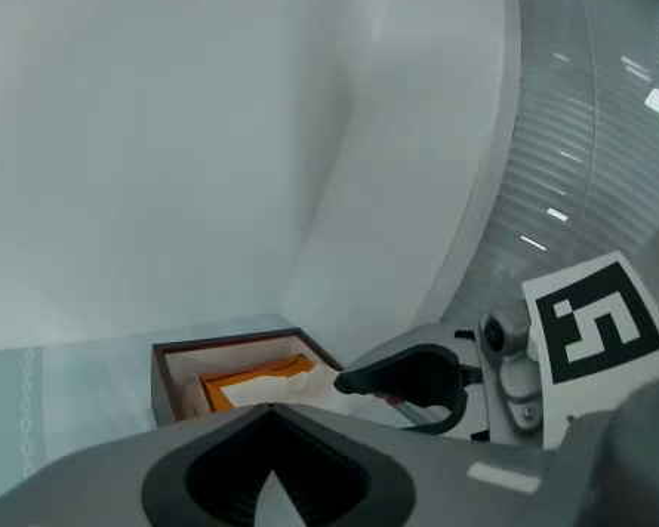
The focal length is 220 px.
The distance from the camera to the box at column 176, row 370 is 0.172 m.
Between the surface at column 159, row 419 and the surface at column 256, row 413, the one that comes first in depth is the surface at column 256, row 413.
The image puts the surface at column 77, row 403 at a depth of 0.111 m.
